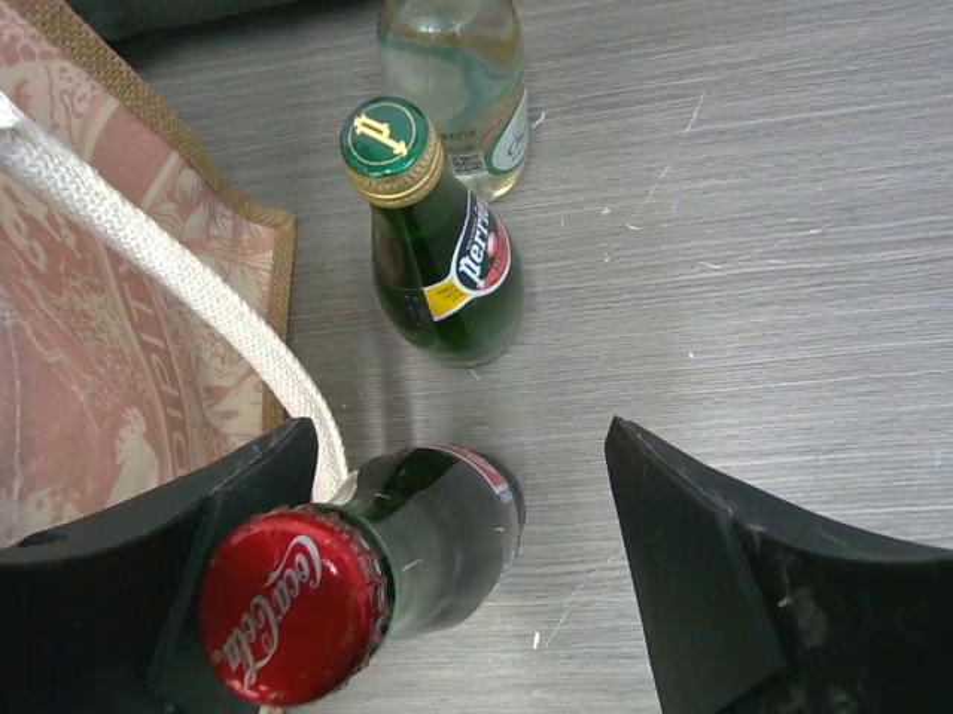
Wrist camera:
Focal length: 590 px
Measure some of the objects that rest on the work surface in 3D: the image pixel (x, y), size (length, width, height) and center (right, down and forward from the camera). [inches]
1. green Perrier bottle: [448, 277], [2.0, 1.9, 7.3], [-0.3, -1.1, 9.7] in

